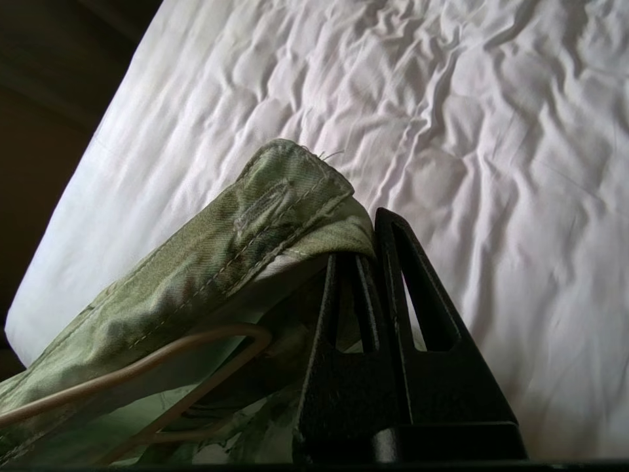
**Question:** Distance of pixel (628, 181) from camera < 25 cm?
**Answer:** No

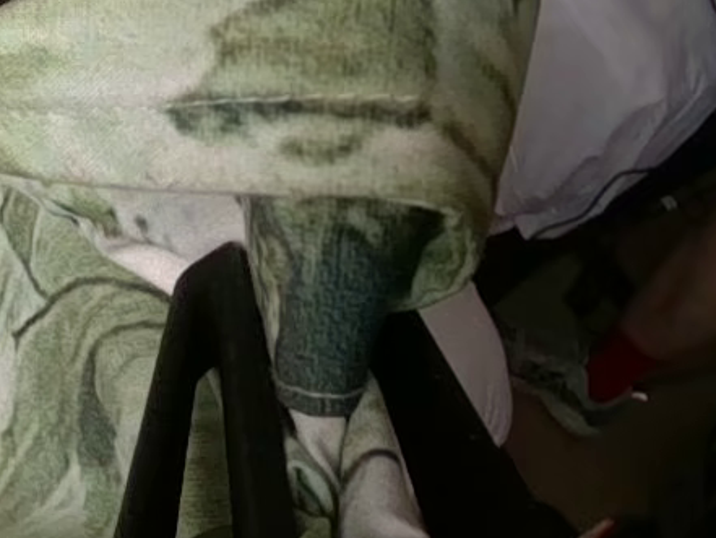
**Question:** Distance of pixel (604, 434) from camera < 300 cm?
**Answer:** Yes

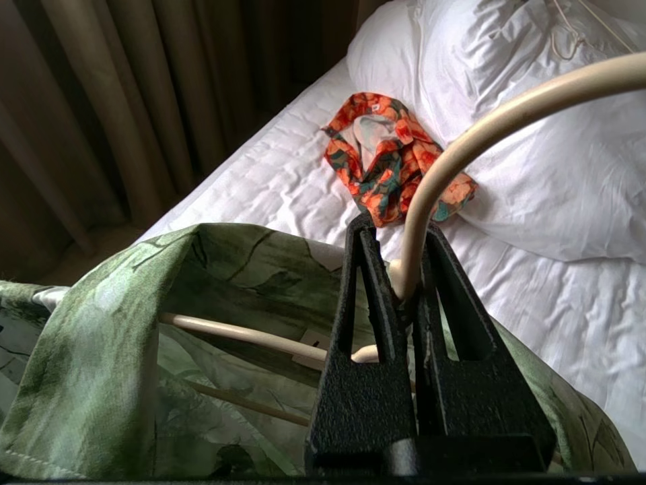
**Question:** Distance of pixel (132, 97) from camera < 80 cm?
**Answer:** No

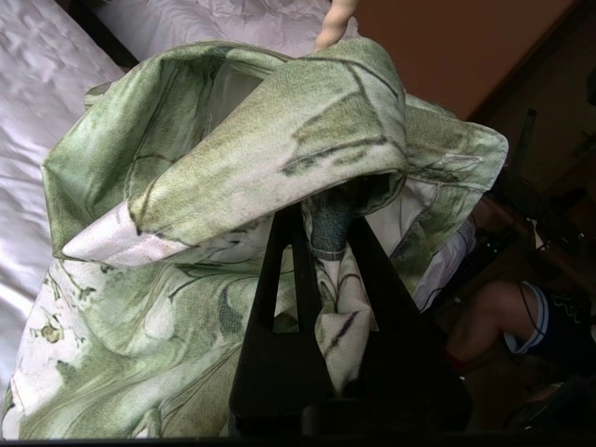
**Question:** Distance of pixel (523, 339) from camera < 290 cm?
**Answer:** Yes

